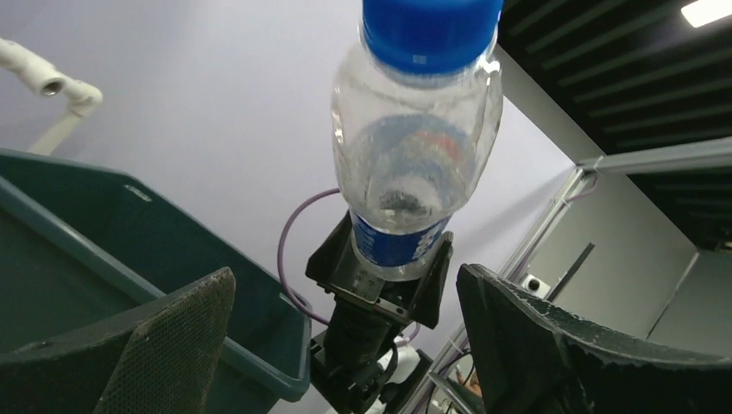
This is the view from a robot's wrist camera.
**From the camera's view, is the gripper positioned to the right of the cap @ [428, 36]? Yes or no?**
No

**Judging by the camera view, is the blue-labelled bottle @ [418, 95] farther away than 100 millimeters from the gripper's fingertips, straight-line? Yes or no?**
No

